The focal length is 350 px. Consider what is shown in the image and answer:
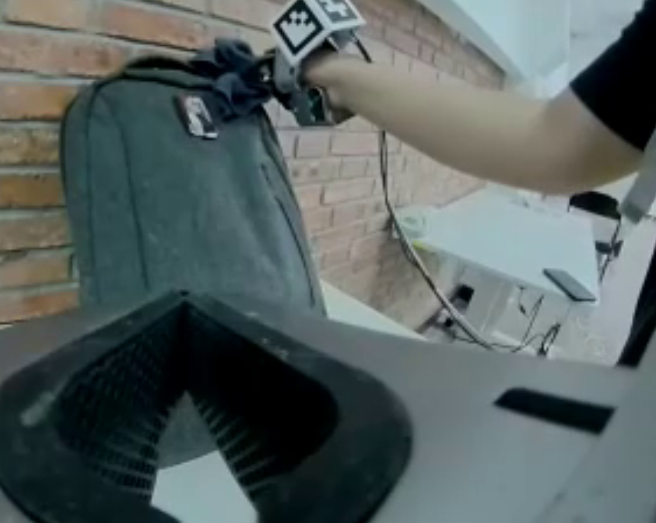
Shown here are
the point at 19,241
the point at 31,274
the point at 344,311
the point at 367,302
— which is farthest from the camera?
the point at 367,302

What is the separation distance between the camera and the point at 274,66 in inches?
14.71

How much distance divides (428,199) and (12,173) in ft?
4.399

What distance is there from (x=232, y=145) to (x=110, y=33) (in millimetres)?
215

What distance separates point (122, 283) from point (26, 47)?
29.4 cm

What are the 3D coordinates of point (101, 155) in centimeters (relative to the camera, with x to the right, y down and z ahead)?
(-20.1, -8.7, 26.5)

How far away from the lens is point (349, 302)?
2.377 ft

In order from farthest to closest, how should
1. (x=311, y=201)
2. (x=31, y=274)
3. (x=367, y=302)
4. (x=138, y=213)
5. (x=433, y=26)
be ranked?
1. (x=367, y=302)
2. (x=433, y=26)
3. (x=311, y=201)
4. (x=31, y=274)
5. (x=138, y=213)

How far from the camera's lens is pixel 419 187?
1.282 metres

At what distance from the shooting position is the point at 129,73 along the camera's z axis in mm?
305

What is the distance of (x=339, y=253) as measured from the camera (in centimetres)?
98.3

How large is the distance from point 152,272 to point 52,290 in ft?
0.864

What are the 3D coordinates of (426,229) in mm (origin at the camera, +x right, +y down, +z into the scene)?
(282, -81, 1095)

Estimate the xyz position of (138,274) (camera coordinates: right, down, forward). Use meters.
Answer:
(-0.147, 0.018, 0.265)

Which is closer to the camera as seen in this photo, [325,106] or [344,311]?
[325,106]

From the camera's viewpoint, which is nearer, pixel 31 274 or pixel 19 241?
pixel 19 241

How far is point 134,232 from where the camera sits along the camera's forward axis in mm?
269

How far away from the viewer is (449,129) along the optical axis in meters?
0.377

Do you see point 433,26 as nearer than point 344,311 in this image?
No

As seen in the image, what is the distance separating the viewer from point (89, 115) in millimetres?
265

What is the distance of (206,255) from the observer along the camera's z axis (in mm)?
309

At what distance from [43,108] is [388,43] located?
82.8 centimetres

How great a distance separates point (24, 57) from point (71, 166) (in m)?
0.165
